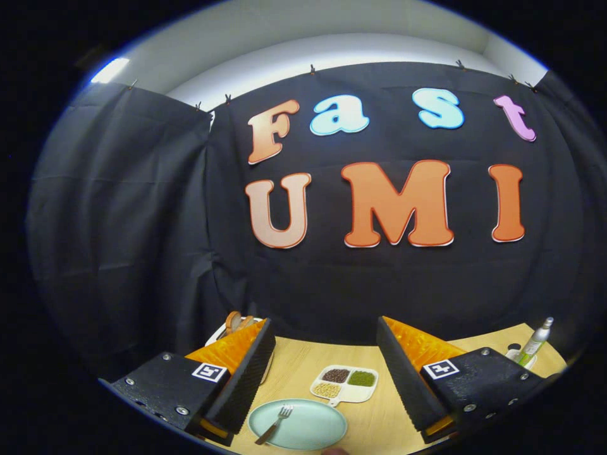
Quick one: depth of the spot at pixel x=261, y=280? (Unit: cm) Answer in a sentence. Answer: Relative to the camera, the spot at pixel x=261, y=280 sits at a depth of 88.6 cm.
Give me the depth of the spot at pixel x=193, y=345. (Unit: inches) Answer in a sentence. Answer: Along the camera's viewing axis, the spot at pixel x=193, y=345 is 30.2 in out.
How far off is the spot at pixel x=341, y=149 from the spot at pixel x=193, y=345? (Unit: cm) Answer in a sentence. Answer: The 3D distance between the spot at pixel x=193, y=345 and the spot at pixel x=341, y=149 comes to 120.8 cm.
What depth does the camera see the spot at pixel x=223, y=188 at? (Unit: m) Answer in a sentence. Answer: From the lens, the spot at pixel x=223, y=188 is about 0.936 m away.
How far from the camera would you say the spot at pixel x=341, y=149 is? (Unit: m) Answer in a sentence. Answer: Looking through the camera, the spot at pixel x=341, y=149 is about 0.669 m away.
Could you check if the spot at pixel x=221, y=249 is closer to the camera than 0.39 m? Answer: no
